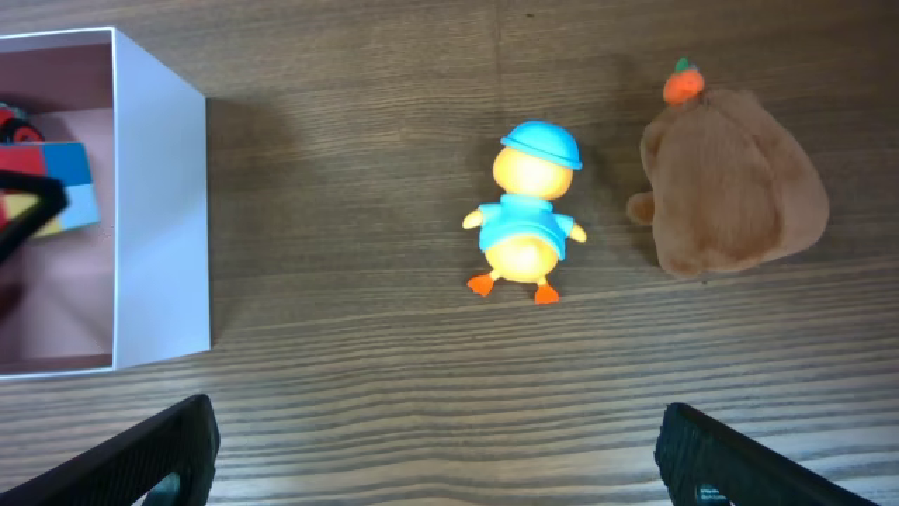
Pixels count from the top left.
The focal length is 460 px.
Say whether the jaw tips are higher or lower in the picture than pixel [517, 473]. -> higher
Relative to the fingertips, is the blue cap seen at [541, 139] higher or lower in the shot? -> higher
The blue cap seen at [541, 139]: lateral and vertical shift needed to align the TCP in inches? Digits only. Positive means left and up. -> (-2.3, 0.7)
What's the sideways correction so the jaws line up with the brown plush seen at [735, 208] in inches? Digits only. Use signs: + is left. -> -6.1
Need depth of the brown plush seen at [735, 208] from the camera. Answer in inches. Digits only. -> 9.6
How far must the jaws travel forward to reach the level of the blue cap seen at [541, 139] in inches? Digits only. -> 8.3
